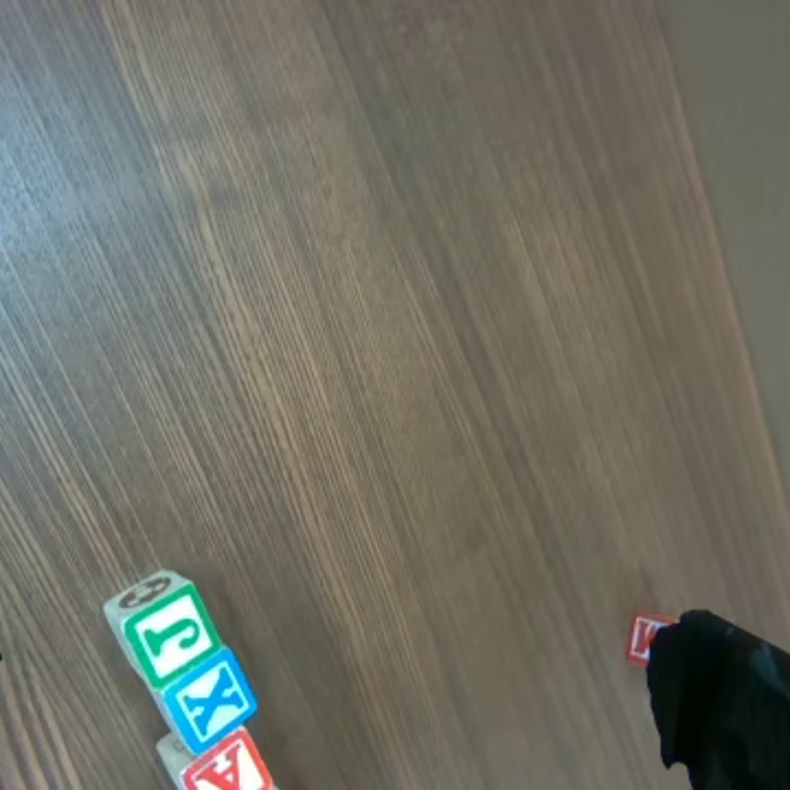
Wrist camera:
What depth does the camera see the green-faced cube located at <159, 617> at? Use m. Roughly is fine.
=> About 0.26m
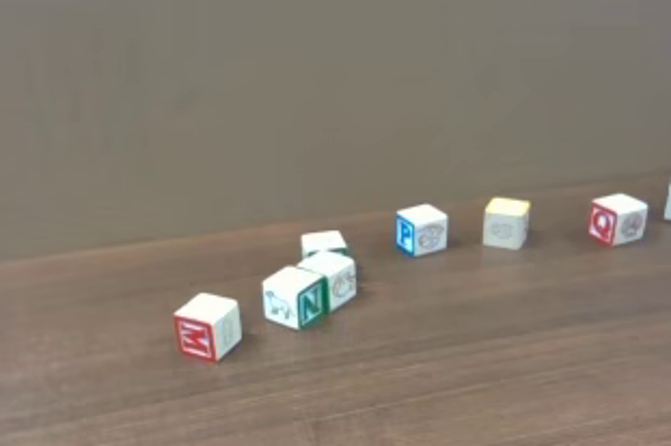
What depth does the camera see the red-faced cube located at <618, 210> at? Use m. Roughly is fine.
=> About 0.53m
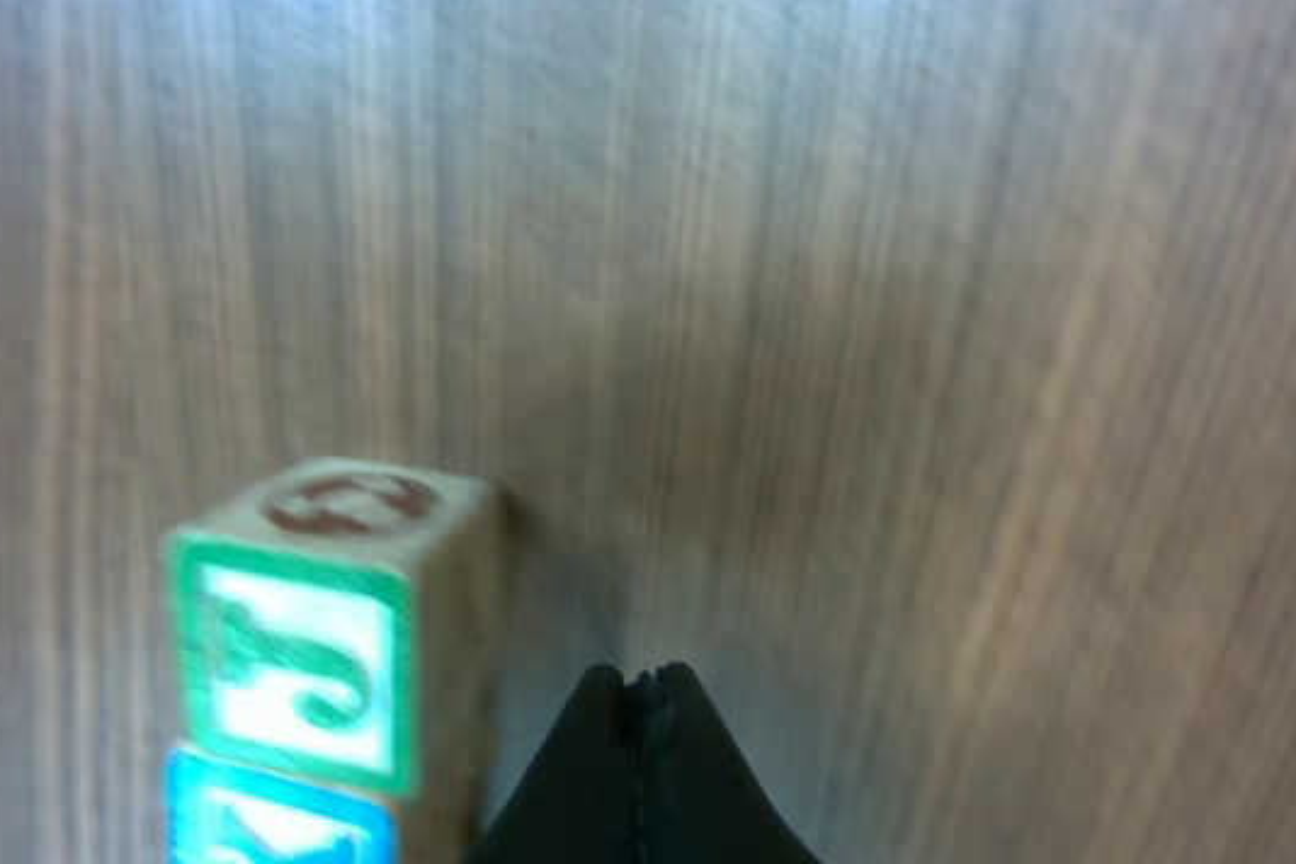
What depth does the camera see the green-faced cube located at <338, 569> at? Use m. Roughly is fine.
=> About 0.09m
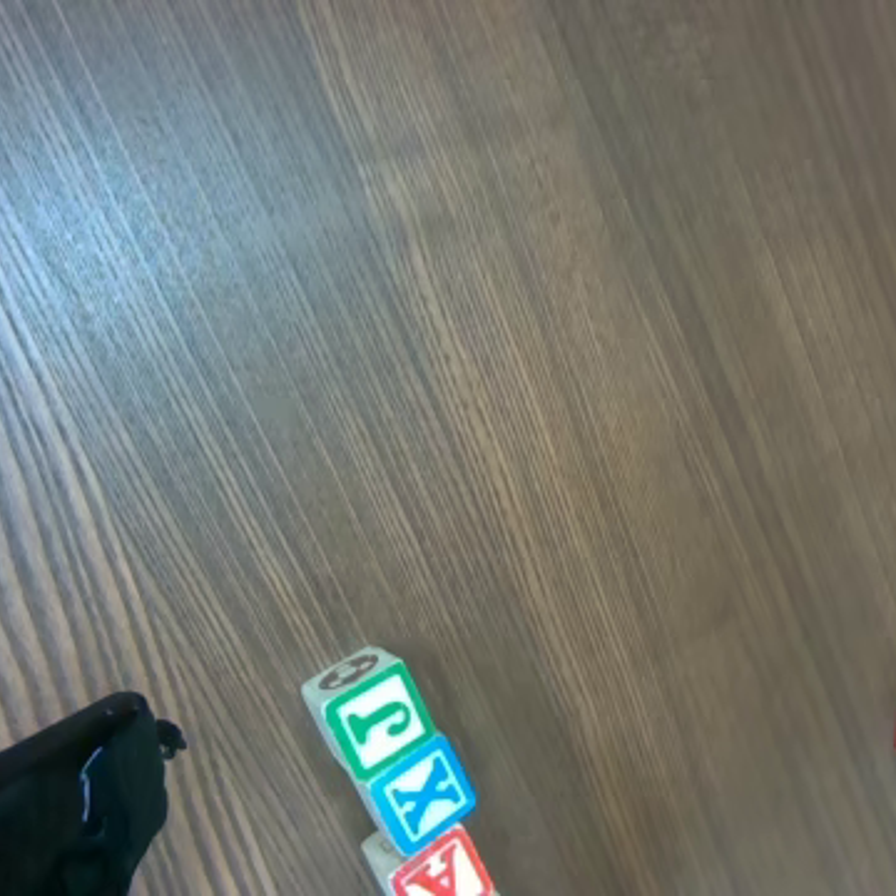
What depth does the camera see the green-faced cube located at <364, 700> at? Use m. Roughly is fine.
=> About 0.26m
